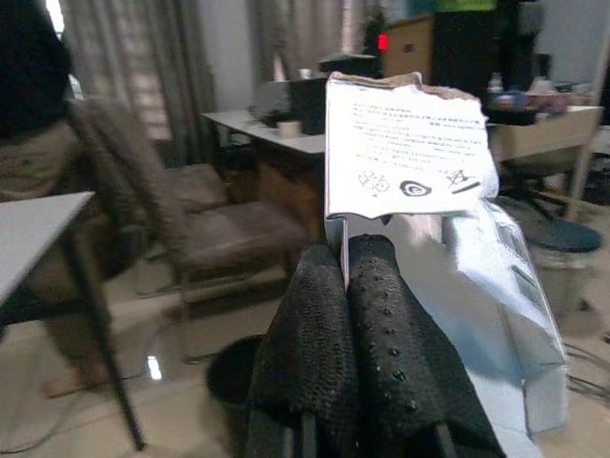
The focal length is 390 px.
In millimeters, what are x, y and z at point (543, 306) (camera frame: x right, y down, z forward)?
(73, 24, 120)

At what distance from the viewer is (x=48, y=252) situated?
0.627 metres

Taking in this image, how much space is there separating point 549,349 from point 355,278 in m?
0.074

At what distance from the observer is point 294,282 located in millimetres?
83

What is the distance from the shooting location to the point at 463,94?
13.8cm

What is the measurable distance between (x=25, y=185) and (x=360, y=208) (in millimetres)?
1219

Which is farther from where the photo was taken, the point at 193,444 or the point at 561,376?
the point at 193,444

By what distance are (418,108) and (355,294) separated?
84mm

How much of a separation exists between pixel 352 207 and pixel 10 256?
26.46 inches

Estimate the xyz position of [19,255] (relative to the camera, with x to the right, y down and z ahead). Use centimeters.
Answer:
(-44.0, 4.1, 58.8)

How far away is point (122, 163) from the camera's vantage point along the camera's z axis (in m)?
1.062

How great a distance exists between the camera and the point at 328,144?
4.74 inches

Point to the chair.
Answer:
(205, 223)

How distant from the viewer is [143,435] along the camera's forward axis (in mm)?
1057

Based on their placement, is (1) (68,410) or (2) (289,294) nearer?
(2) (289,294)

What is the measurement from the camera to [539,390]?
0.373 feet

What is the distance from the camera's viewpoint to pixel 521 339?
0.390 ft

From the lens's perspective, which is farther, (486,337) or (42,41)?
(42,41)
